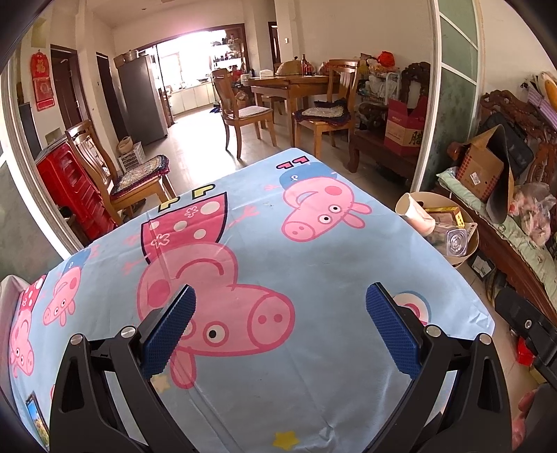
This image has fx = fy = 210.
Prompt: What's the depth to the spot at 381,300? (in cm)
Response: Estimated at 9.2 cm.

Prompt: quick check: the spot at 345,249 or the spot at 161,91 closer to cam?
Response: The closer one is the spot at 345,249.

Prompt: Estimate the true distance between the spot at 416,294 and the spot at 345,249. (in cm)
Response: It comes to 13.0 cm.

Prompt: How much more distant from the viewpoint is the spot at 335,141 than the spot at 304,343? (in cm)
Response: The spot at 335,141 is farther by 197.1 cm.

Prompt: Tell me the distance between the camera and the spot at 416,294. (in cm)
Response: The depth is 24.5 cm.

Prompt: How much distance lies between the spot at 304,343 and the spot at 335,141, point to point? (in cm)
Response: roughly 233.3 cm

